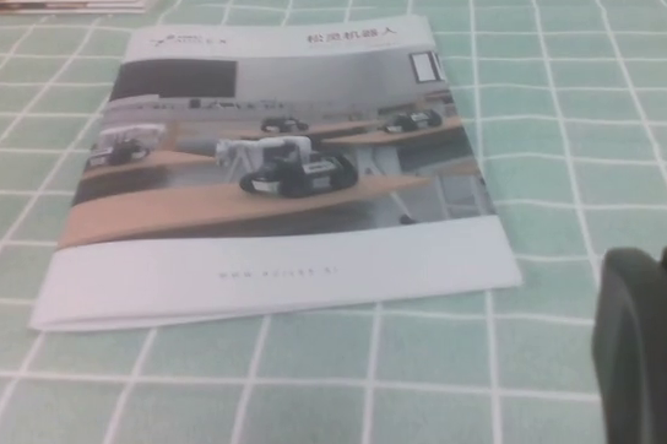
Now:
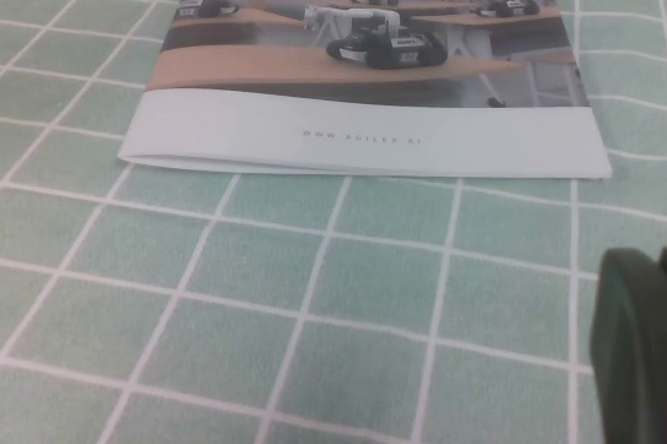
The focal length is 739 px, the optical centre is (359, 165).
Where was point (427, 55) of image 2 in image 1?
[338, 178]
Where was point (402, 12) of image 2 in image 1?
[313, 137]
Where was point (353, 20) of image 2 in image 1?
[265, 150]
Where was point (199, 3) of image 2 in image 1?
[109, 150]
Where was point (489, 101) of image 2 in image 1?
[401, 218]
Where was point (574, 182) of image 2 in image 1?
[488, 293]
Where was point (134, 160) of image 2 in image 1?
[46, 327]
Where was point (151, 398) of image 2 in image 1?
out of view
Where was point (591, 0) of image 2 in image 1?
[490, 105]
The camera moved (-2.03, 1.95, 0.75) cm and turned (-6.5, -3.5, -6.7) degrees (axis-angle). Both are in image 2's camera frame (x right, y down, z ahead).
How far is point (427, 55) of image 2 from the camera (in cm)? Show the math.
Match in image 1: (338, 178)
Lens distortion: small
Corrected for the turn = (338, 178) rotated by (6.5, 3.5, 6.7) degrees = (387, 94)
Disparity in x = 387 - 427 = -40 px
Pixels from centre = 387 - 359 = 28 px
Depth = (focal length * move right - pixels from centre * move ahead) / disparity = (739 * (-2.03) - 28 * 0.75) / (-40) = (-1500.17 - 21) / (-40) = -1521.17 / (-40) = 38.0 cm
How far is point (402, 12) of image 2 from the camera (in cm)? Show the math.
Match in image 1: (313, 137)
Lens distortion: small
Corrected for the turn = (313, 137) rotated by (6.5, 3.5, 6.7) degrees = (366, 50)
Disparity in y = 50 - 12 = 38 px
Pixels from centre = 50 - 165 = -115 px
Depth = (focal length * move down - pixels from centre * move ahead) / disparity = (739 * 1.95 - (-115) * 0.75) / 38 = (1441.05 - (-86.25)) / 38 = 1527.3 / 38 = 40.2 cm
